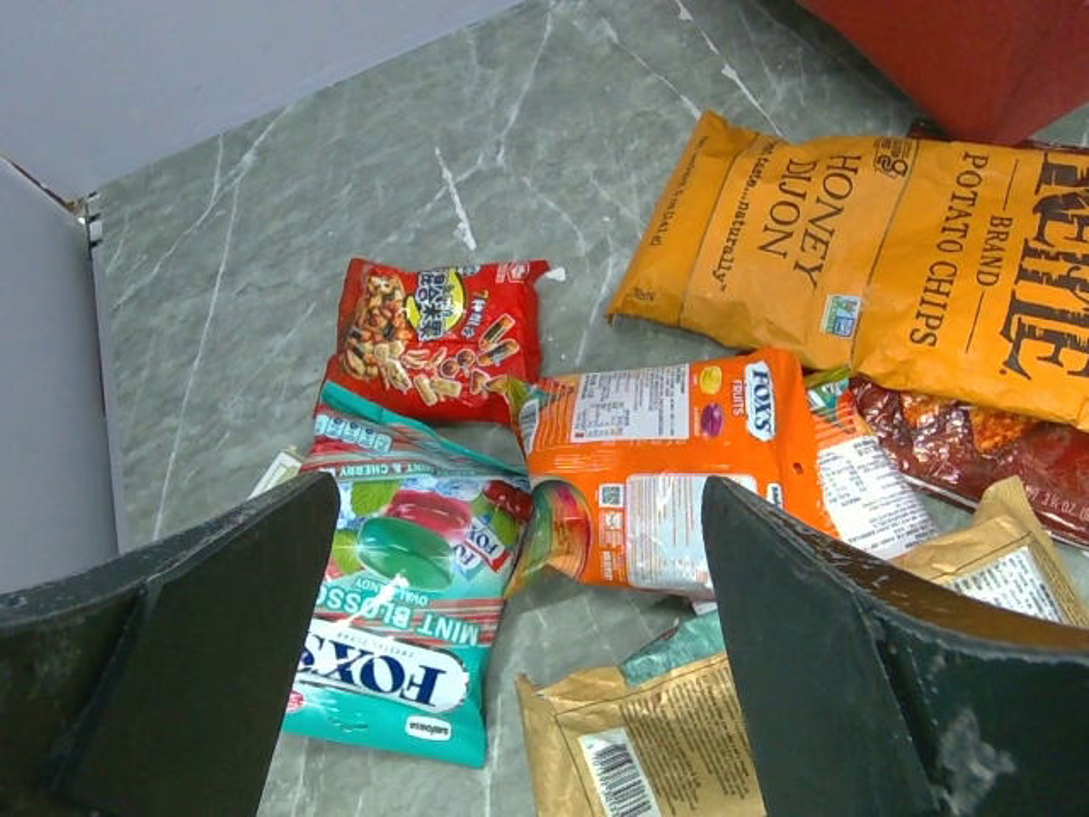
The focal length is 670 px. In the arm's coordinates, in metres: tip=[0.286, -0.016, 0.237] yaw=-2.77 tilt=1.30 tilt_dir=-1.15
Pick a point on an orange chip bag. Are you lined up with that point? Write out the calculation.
Orange chip bag: pixel (621, 446)
Where the gripper would land if lowered vertically: (624, 622)
Error right in the picture ≈ 0.006 m
Error up in the picture ≈ 0.078 m
Picture right, in the arm's axes = (cos(yaw), sin(yaw)) = (cos(-2.77), sin(-2.77)) = (-0.932, -0.363)
Picture up, in the arm's axes = (-sin(yaw), cos(yaw)) = (0.363, -0.932)
Move = error right × picture right + error up × picture up = 0.006 × (-0.932, -0.363) + 0.078 × (0.363, -0.932) = (0.023, -0.075) m
New position = tip + move = (0.286, -0.016) + (0.023, -0.075) = (0.309, -0.091) m
Length of the move = √(0.023² + (-0.075)²) = 0.078 m
Lined up (within 0.02 m)? 0.078 ≥ 0.02, so no
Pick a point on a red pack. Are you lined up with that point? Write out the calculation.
Red pack: pixel (433, 341)
Where the gripper would land if lowered vertically: (624, 622)
Error right in the picture ≈ -0.107 m
Error up in the picture ≈ 0.163 m
Picture right, in the arm's axes = (cos(yaw), sin(yaw)) = (cos(-2.77), sin(-2.77)) = (-0.932, -0.363)
Picture up, in the arm's axes = (-sin(yaw), cos(yaw)) = (0.363, -0.932)
Move = error right × picture right + error up × picture up = -0.107 × (-0.932, -0.363) + 0.163 × (0.363, -0.932) = (0.159, -0.113) m
New position = tip + move = (0.286, -0.016) + (0.159, -0.113) = (0.445, -0.129) m
Length of the move = √(0.159² + (-0.113)²) = 0.195 m
Lined up (within 0.02 m)? 0.195 ≥ 0.02, so no
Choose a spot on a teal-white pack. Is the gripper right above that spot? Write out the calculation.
Teal-white pack: pixel (433, 519)
Where the gripper would land if lowered vertically: (624, 622)
Error right in the picture ≈ -0.092 m
Error up in the picture ≈ 0.045 m
Picture right, in the arm's axes = (cos(yaw), sin(yaw)) = (cos(-2.77), sin(-2.77)) = (-0.932, -0.363)
Picture up, in the arm's axes = (-sin(yaw), cos(yaw)) = (0.363, -0.932)
Move = error right × picture right + error up × picture up = -0.092 × (-0.932, -0.363) + 0.045 × (0.363, -0.932) = (0.102, -0.009) m
New position = tip + move = (0.286, -0.016) + (0.102, -0.009) = (0.388, -0.025) m
Length of the move = √(0.102² + (-0.009)²) = 0.102 m
Lined up (within 0.02 m)? 0.102 ≥ 0.02, so no
